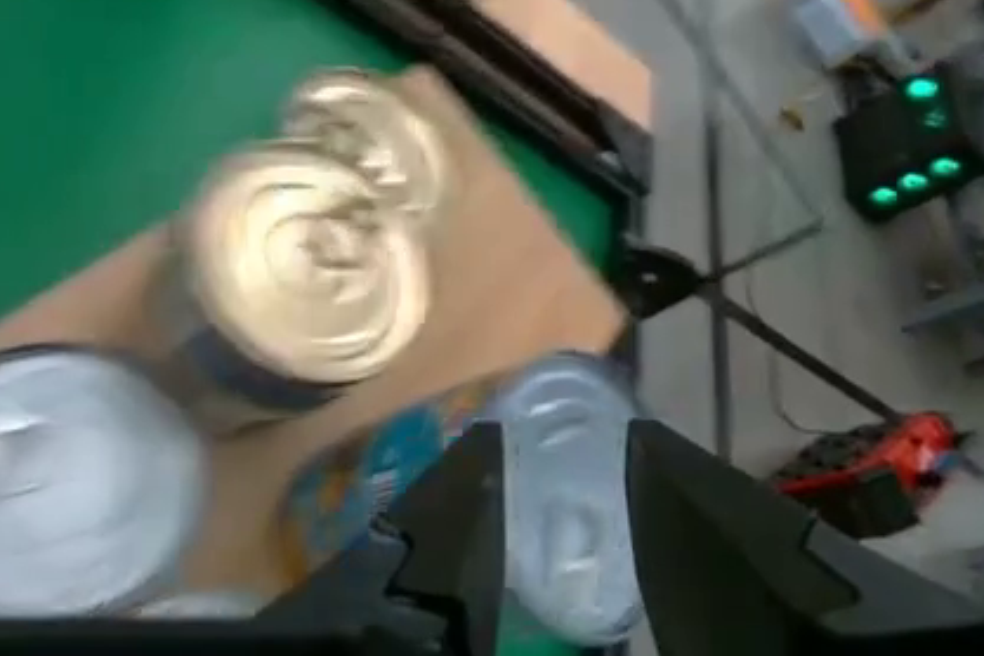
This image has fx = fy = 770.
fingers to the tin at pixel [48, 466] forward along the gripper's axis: 10 cm
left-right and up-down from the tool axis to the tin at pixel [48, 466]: Left 14 cm; down 6 cm
